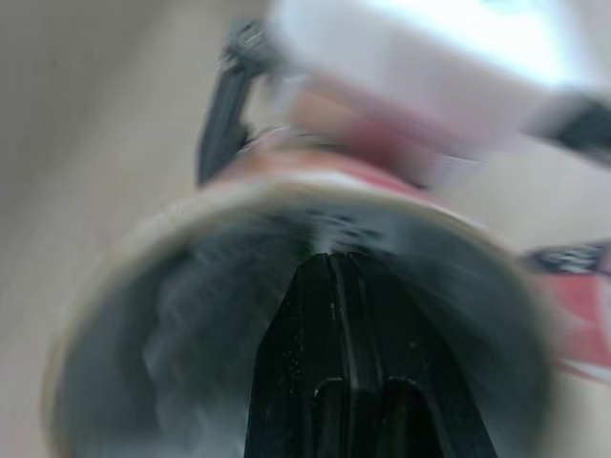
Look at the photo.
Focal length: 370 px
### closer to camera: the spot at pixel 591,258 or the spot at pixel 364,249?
spot at pixel 364,249

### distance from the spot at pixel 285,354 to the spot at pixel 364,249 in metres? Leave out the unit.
0.042

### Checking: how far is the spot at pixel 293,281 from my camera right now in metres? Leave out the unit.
0.076

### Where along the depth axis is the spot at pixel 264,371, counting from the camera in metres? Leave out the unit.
0.061

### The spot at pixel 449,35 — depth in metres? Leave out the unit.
0.048

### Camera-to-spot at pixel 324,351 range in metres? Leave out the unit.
0.061

